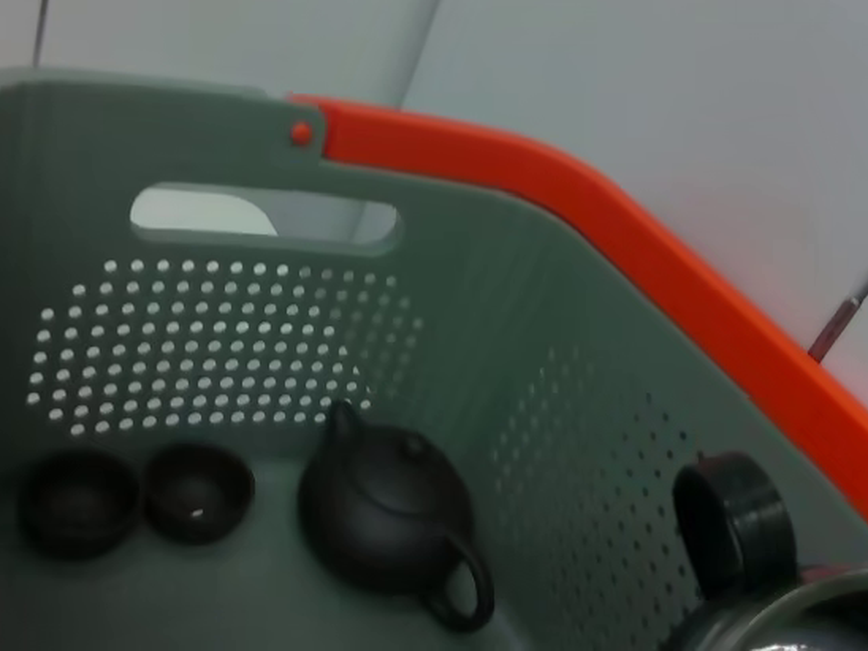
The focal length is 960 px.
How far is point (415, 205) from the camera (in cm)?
39.8
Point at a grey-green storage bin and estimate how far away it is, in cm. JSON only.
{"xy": [529, 325], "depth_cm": 42.8}
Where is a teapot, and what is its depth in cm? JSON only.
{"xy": [385, 504], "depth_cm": 41.1}
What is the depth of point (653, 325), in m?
0.368
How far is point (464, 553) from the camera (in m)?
0.407
